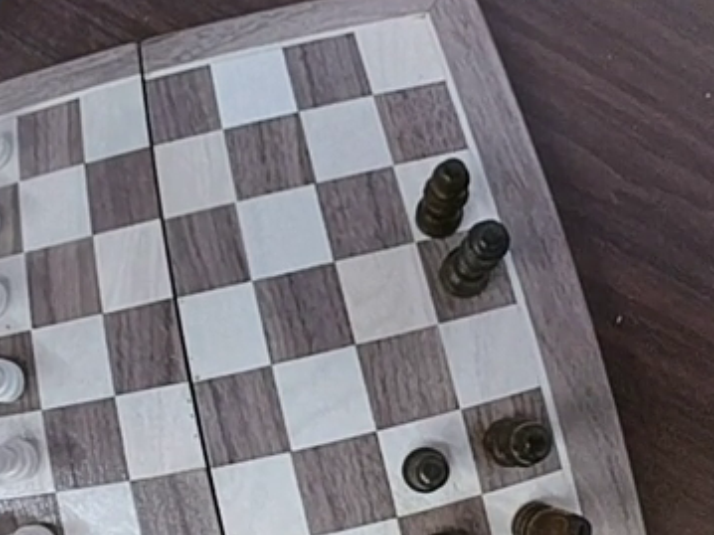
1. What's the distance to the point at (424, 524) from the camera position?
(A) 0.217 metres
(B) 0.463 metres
A
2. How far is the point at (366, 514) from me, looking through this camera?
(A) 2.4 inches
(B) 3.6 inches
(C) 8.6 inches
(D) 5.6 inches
C
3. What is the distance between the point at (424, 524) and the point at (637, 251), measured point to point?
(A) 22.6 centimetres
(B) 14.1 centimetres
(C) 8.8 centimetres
B
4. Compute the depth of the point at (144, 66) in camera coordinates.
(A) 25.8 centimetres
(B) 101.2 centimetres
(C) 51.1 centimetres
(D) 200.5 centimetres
A
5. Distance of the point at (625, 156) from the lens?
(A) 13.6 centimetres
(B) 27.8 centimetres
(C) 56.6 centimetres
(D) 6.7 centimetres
B
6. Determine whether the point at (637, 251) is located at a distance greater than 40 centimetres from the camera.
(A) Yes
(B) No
B
